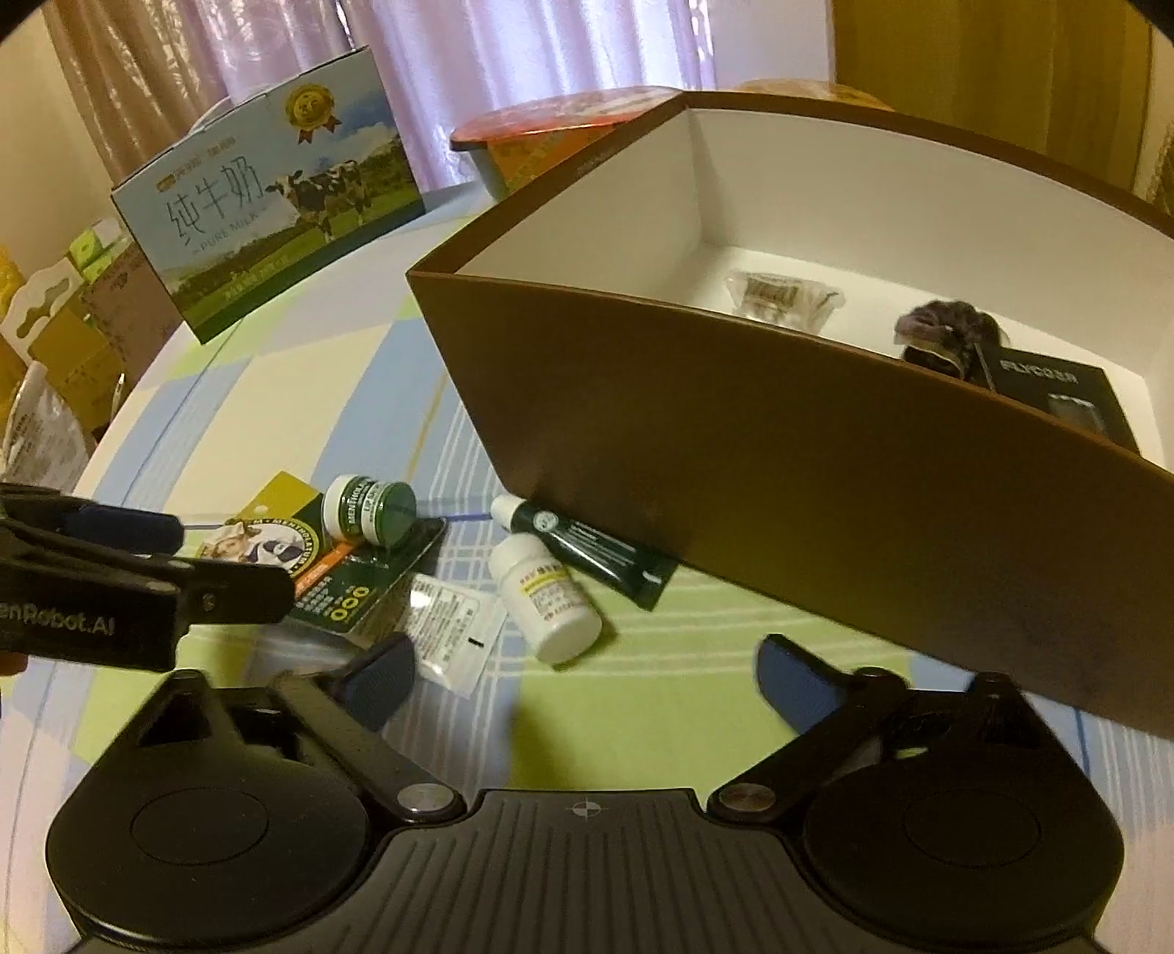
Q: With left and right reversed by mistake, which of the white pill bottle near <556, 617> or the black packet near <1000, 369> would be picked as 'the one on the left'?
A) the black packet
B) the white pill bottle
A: A) the black packet
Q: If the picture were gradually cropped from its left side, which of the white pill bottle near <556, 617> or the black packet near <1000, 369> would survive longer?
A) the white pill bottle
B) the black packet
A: B) the black packet
